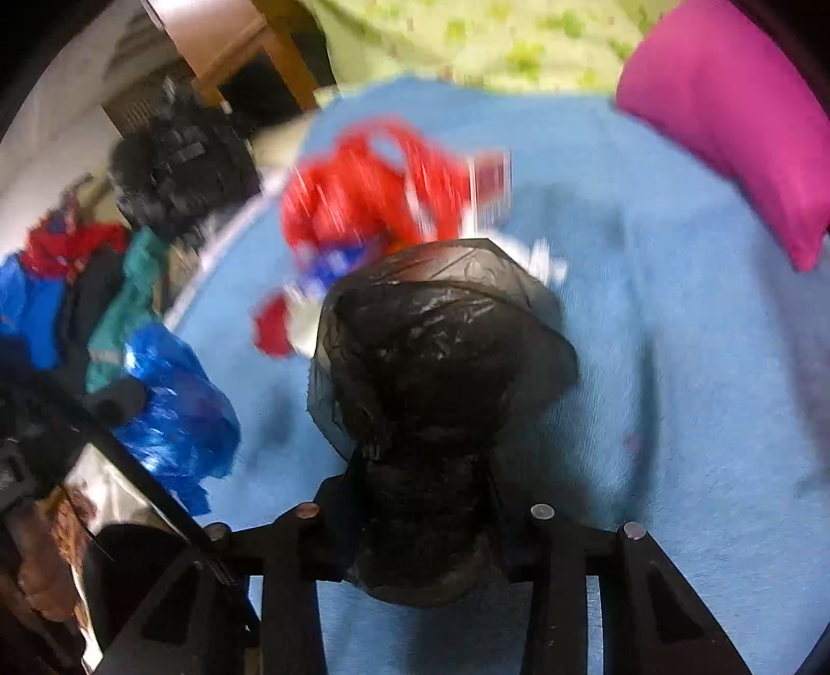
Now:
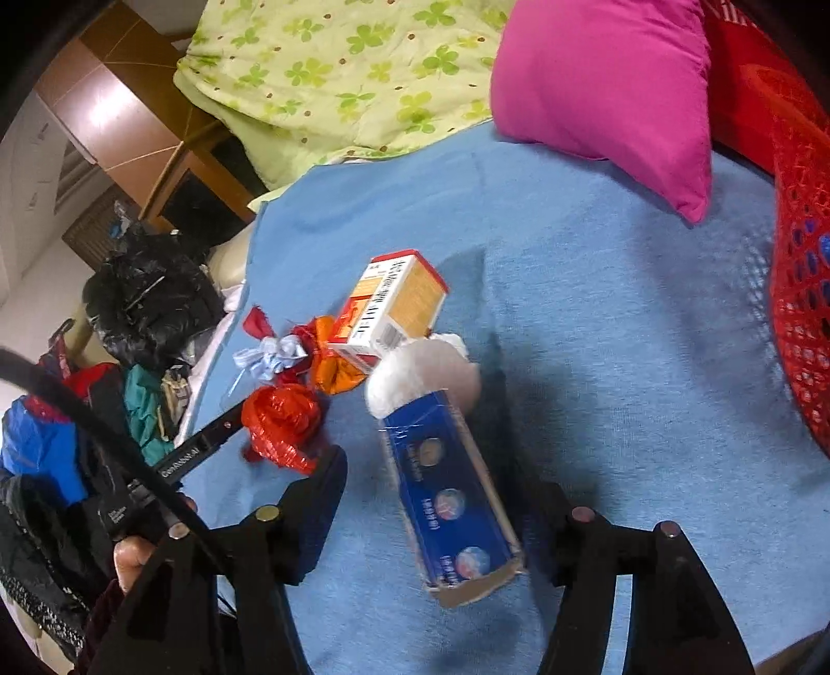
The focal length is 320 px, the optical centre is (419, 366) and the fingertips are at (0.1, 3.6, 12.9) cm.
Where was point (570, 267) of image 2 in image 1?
[700, 257]
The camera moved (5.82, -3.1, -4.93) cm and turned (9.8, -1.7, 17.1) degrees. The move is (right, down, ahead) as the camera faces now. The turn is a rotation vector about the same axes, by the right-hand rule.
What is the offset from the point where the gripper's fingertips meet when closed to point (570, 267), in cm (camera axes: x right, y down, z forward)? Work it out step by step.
Match in image 1: (700, 257)
Lens distortion: too large to triangulate
Depth ≈ 19.5 cm
Right of the camera ≈ 10.4 cm
Down from the camera ≈ -6.8 cm
Offset = (right, down, depth) − fingertips = (10.4, -6.8, 19.5) − (0.1, 3.6, 12.9) = (10.3, -10.4, 6.6) cm
Between the fingers? no
